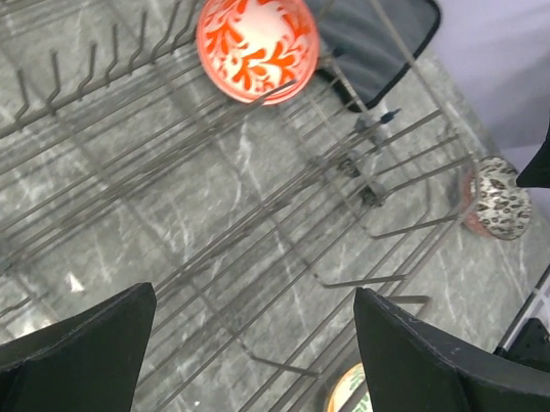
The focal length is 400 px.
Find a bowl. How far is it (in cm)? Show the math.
Pixel: (257, 45)
Endpoints: (199, 52), (319, 52)
Size in the image = 319 - 199 = 120 px
Physical size ~ 11.5 cm
Depth = focal length * physical size / size in the image = 400 * 11.5 / 120 = 38.3 cm
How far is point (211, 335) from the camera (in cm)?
41.0
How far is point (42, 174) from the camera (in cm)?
37.3
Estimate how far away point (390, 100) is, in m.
0.563
